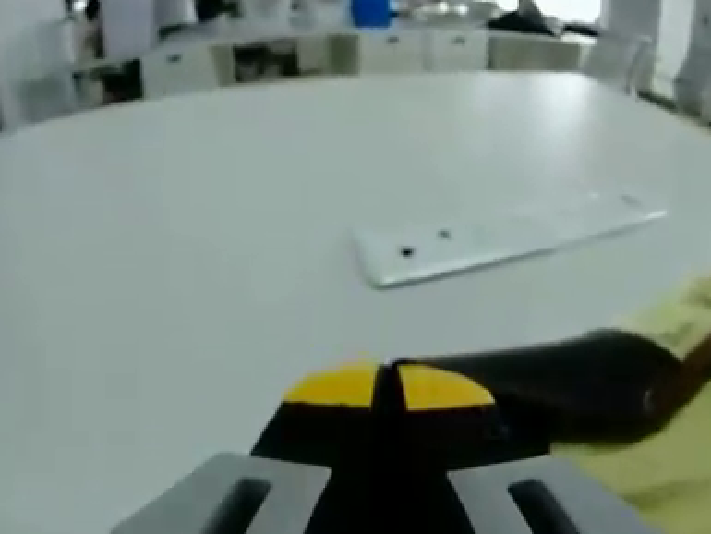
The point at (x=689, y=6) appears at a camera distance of 2.28 meters.
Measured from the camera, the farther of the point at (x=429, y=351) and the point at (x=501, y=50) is the point at (x=501, y=50).
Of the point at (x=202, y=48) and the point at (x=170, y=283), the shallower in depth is the point at (x=170, y=283).
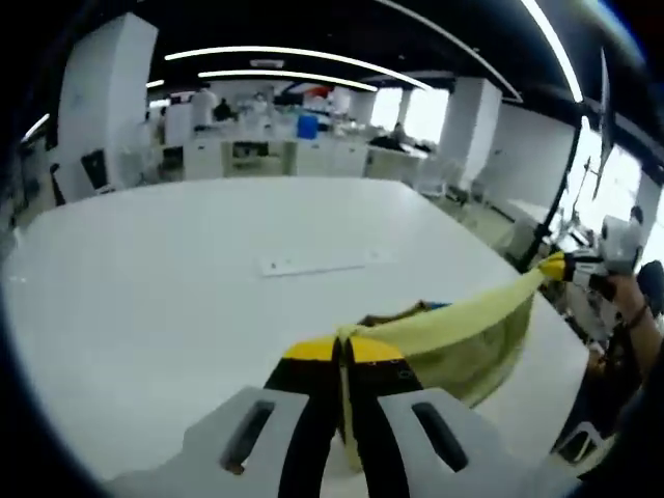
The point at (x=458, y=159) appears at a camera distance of 3.68 meters.
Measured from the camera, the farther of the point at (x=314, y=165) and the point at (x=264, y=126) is the point at (x=314, y=165).
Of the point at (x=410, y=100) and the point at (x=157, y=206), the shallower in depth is the point at (x=157, y=206).
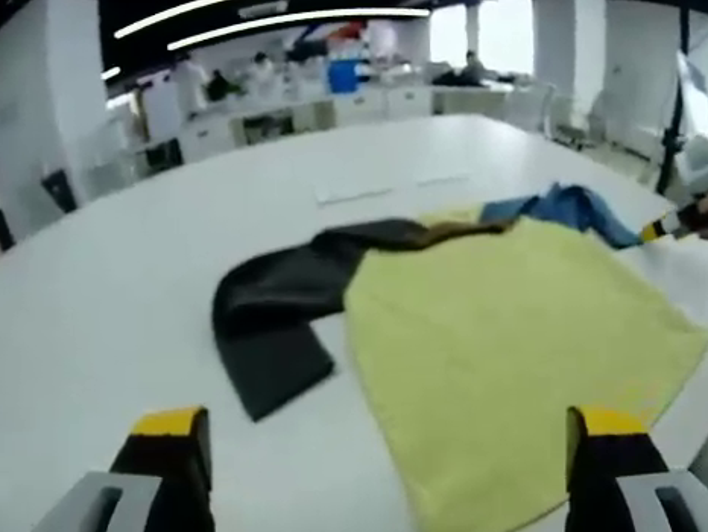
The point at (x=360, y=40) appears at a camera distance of 5.30 meters.
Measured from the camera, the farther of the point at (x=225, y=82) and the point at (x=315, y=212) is the point at (x=225, y=82).
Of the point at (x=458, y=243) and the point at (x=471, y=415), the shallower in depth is the point at (x=471, y=415).
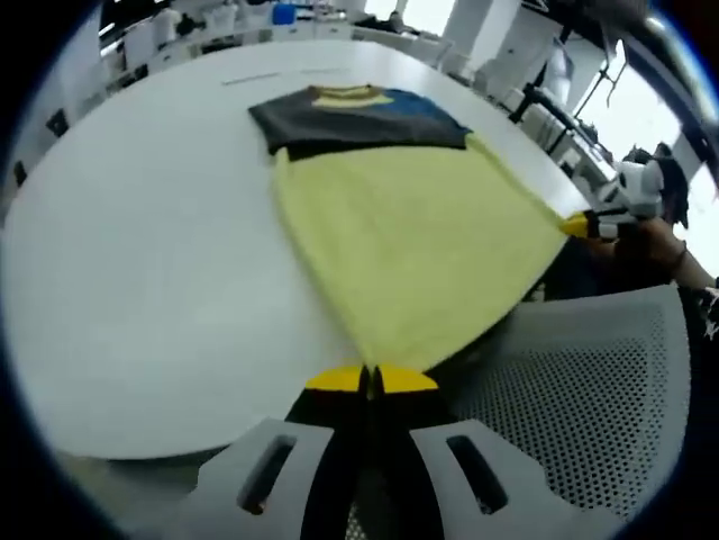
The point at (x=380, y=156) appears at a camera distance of 0.26 meters.
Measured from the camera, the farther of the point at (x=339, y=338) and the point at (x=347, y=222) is the point at (x=347, y=222).
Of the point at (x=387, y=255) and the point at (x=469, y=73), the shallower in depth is the point at (x=387, y=255).
